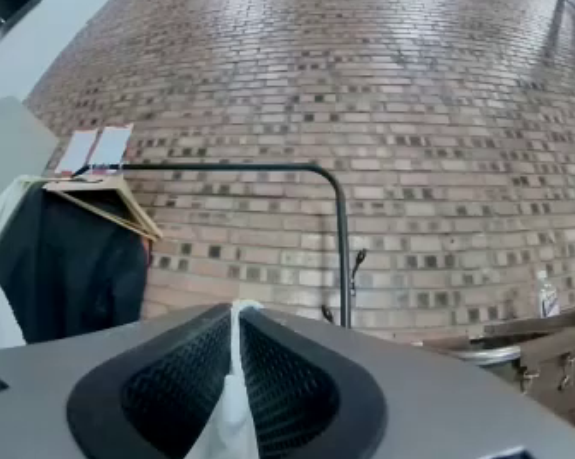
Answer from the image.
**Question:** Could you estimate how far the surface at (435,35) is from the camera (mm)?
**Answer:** 1218 millimetres

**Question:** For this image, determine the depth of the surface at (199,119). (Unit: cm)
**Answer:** 108.8 centimetres

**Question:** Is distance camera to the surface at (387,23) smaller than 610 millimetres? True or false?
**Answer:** false

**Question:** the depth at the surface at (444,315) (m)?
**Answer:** 0.804 metres

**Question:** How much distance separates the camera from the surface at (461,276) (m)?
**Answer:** 0.836 metres

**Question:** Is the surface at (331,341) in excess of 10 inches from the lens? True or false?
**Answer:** false

